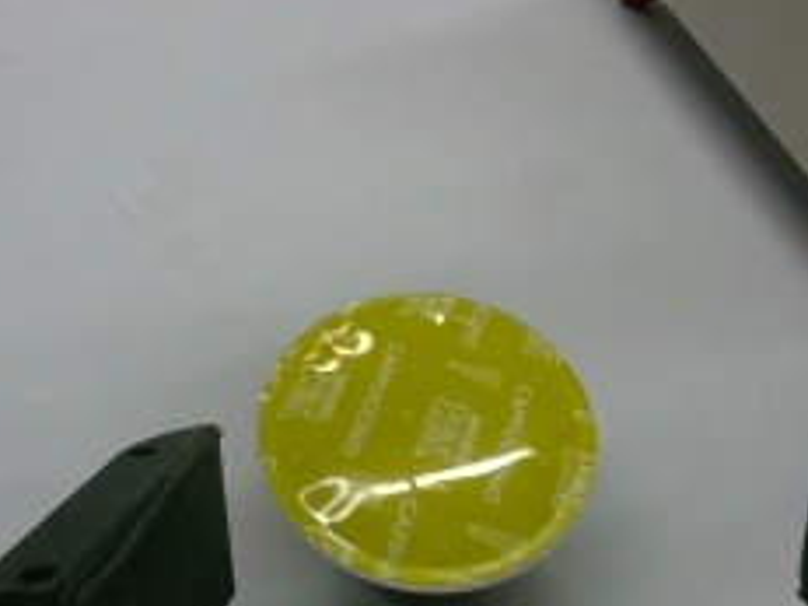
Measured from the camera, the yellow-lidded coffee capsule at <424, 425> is 11.7 centimeters away.
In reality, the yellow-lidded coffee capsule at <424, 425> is 5.2 centimeters wide.
